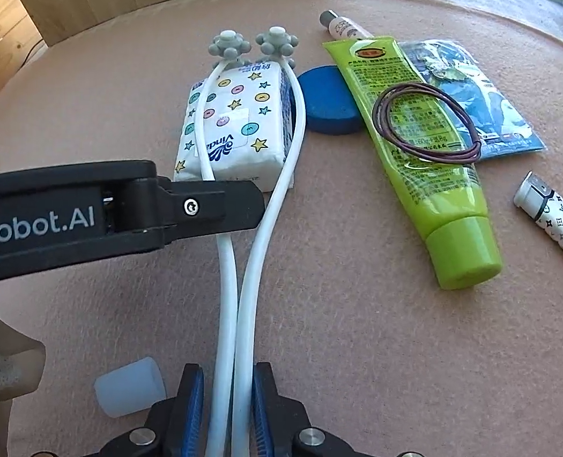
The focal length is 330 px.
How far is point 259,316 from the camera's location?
0.433ft

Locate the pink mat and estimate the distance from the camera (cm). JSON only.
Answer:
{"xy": [332, 324], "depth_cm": 12.4}

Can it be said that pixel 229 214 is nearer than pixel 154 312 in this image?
Yes

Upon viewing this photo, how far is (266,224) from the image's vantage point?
0.409ft

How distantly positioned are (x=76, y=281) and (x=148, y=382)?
86 millimetres

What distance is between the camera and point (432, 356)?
11.0cm

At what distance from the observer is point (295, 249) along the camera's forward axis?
0.143m

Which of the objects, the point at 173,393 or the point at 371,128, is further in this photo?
the point at 371,128

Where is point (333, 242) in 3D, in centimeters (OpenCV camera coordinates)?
(2.2, 0.6, 14.1)

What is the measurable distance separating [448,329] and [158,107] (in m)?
0.227

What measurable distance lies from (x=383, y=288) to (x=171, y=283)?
9.5cm

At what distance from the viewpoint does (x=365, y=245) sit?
0.137m

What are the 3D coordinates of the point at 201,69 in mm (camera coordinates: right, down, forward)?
(-57, -128, 235)

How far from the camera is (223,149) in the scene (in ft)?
0.466

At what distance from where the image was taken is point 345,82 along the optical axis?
6.72 inches

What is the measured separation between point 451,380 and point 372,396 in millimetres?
32

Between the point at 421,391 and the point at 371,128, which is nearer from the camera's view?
the point at 421,391

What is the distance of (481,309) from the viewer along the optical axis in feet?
0.374
